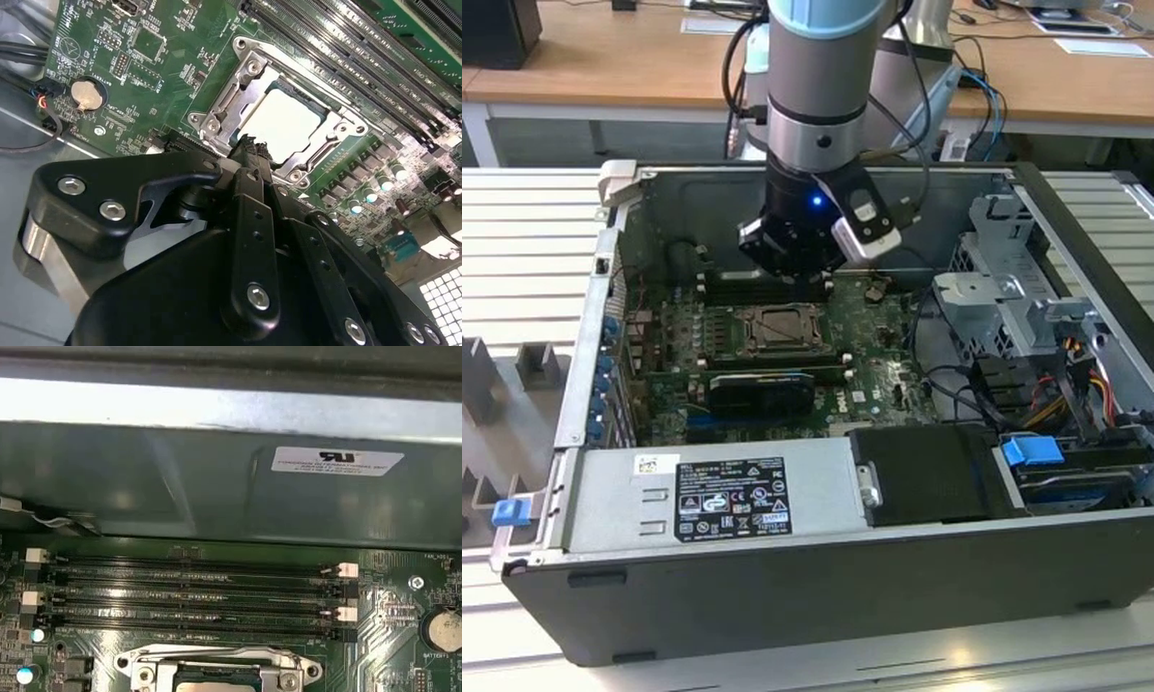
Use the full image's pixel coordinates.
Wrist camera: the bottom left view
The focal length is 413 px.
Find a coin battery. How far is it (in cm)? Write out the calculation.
Location: (444, 628)
Edge pixels: (441, 650), (449, 611)
Apparent span = sqrt((449 - 441)**2 + (650 - 611)**2) = 40 px
Physical span ~ 2.0 cm
Distance from the camera = focal length * physical span / apparent span = 413 * 2.0 / 40 = 20.6 cm
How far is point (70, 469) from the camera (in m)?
0.128
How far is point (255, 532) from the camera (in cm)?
19.7
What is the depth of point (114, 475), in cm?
13.0
